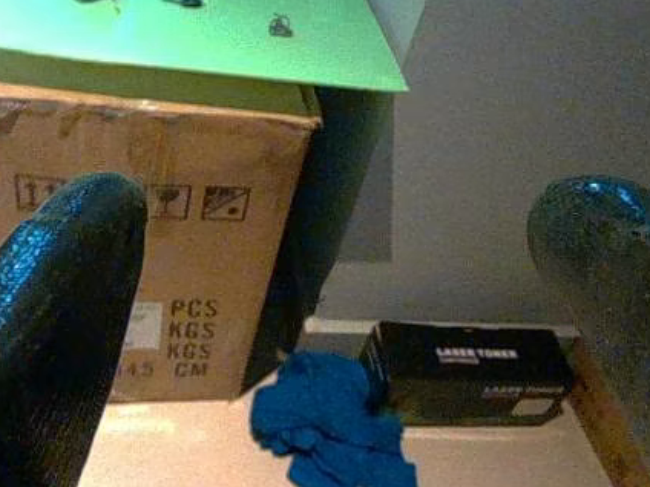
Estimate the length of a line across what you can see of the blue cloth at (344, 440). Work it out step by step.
True size ~ 14.6 cm
Edges: (296, 483), (373, 415)
Size in pixels = sqrt((373 - 296)**2 + (483 - 415)**2) = 103 px
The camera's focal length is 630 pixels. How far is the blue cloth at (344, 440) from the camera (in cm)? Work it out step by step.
Distance from the camera = focal length * true size / size in pixels = 630 * 14.6 / 103 = 89.3 cm
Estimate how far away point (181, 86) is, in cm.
59.1
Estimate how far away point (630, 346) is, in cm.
8.1
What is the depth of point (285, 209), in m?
0.671
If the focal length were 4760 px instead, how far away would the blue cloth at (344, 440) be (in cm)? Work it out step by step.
Distance from the camera = focal length * true size / size in pixels = 4760 * 14.6 / 103 = 674.7 cm
